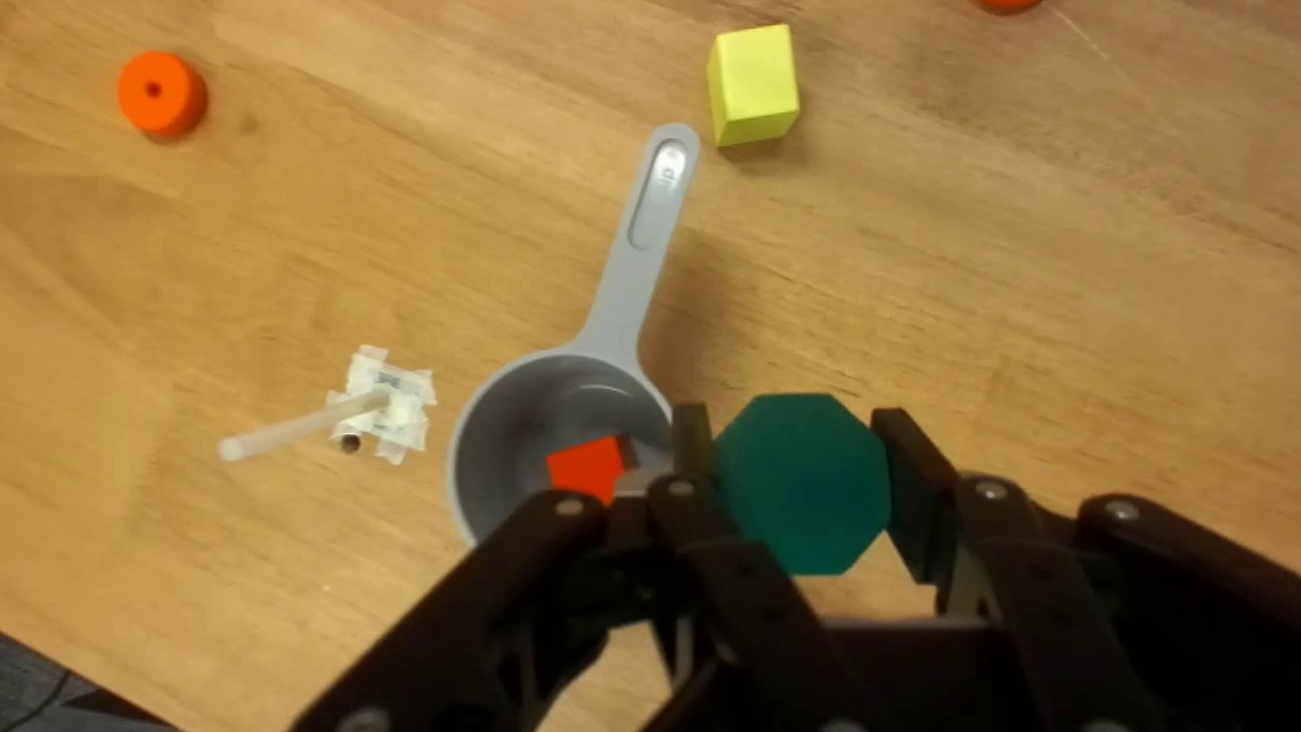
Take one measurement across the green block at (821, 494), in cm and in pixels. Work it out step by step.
Real size ≈ 3.8 cm
Edge pixels: (737, 416), (872, 541)
Size in the image = √((872 - 737)² + (541 - 416)²) = 184 px
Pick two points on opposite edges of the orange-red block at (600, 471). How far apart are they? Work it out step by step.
Real size ≈ 3.0 cm
Edge pixels: (552, 484), (630, 464)
Size in the image = √((630 - 552)² + (484 - 464)²) = 81 px
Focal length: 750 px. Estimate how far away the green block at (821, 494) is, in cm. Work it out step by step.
Distance = focal length × real size / size in the image = 750 × 3.8 / 184 = 15.5 cm
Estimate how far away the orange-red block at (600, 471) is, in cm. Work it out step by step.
Distance = focal length × real size / size in the image = 750 × 3.0 / 81 = 27.8 cm
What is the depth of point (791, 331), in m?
0.31
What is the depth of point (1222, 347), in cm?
28.8
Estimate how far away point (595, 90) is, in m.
0.32
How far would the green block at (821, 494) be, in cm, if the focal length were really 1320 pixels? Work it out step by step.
Distance = focal length × real size / size in the image = 1320 × 3.8 / 184 = 27.3 cm
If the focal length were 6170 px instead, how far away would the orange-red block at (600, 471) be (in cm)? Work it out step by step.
Distance = focal length × real size / size in the image = 6170 × 3.0 / 81 = 228.5 cm
